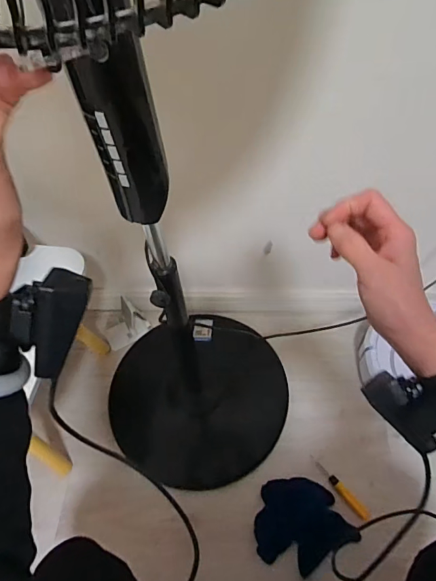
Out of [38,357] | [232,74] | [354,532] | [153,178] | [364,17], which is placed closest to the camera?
[38,357]

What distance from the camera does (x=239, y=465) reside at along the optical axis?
2.978ft

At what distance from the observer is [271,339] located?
3.198ft

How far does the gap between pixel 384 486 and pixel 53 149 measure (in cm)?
89.9

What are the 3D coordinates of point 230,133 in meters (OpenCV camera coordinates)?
(0.020, -0.251, 0.682)

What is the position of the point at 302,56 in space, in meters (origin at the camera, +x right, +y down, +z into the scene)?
(0.116, -0.320, 0.585)

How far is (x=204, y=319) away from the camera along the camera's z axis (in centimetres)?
100.1

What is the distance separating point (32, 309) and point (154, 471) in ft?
2.57

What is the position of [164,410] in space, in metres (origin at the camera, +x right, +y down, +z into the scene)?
(-0.120, 0.270, 0.963)

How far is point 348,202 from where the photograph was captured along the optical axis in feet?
1.13

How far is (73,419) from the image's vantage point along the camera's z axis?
2.875ft

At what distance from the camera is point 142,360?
3.247 feet

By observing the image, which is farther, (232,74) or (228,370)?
(228,370)

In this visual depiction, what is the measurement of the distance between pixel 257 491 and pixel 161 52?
0.75 metres

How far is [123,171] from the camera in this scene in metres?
0.39

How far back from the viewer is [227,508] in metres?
0.79

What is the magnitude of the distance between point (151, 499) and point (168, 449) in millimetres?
149

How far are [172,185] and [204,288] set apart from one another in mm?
282

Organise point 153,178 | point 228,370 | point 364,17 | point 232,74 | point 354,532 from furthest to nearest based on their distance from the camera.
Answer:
point 228,370
point 354,532
point 232,74
point 364,17
point 153,178

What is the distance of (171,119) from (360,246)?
0.45 metres

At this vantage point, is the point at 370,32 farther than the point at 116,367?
No

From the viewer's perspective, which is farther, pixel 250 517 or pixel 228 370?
pixel 228 370

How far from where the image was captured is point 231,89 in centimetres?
63.2
